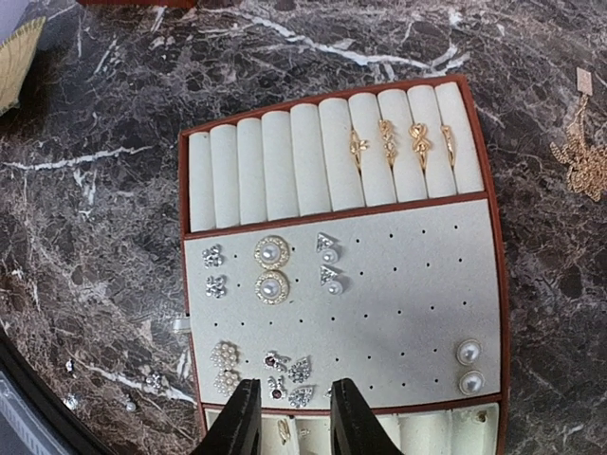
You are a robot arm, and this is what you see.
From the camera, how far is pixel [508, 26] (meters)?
0.146 m
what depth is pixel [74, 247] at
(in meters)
0.223 m
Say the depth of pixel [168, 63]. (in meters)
0.214 m
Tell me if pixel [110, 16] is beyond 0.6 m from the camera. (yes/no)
no
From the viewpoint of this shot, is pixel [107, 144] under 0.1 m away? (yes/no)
no
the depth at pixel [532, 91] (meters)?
0.140 m
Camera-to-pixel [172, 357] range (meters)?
0.185 m
